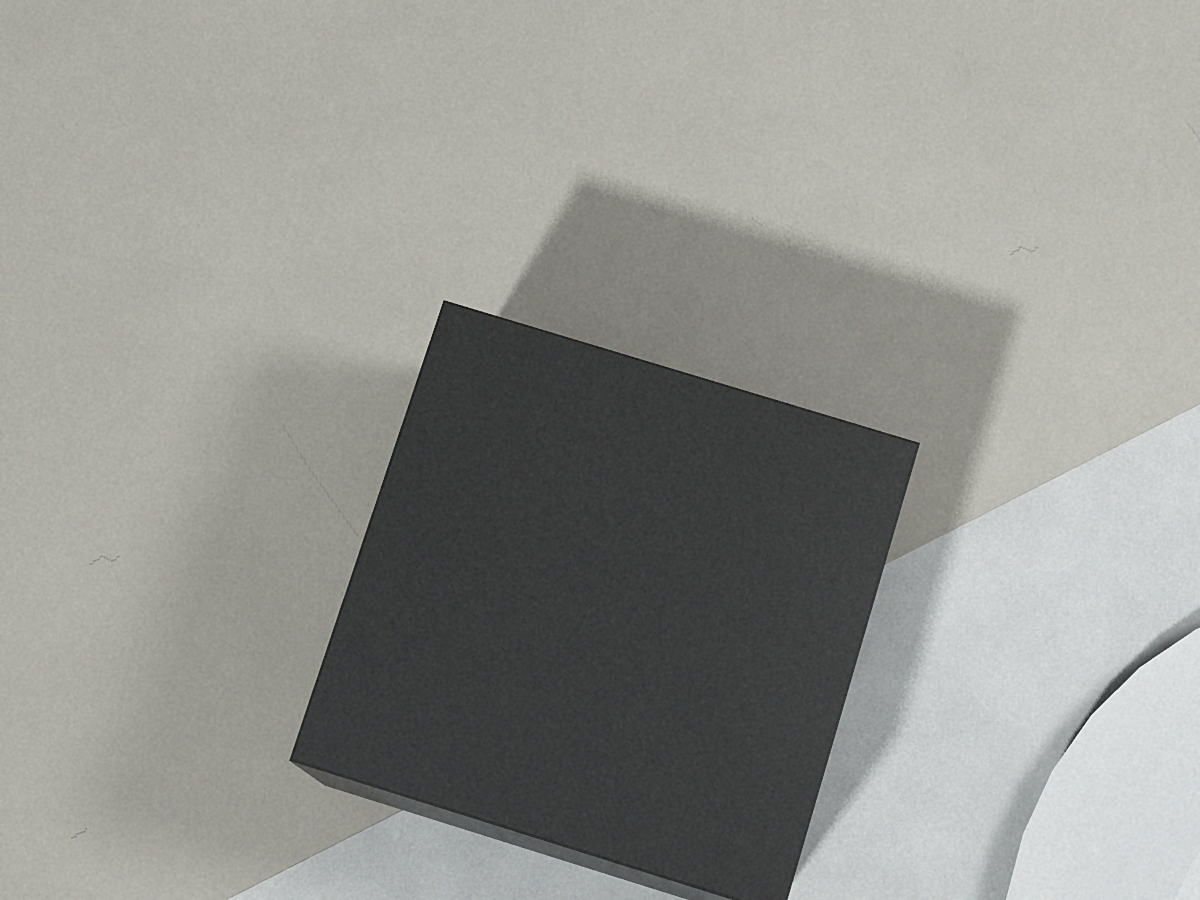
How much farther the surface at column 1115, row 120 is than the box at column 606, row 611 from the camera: 0.120 m.
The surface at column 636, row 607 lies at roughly 0.668 m from the camera.
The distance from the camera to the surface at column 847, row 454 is 0.676 m.
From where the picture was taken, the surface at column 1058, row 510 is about 0.761 m away.
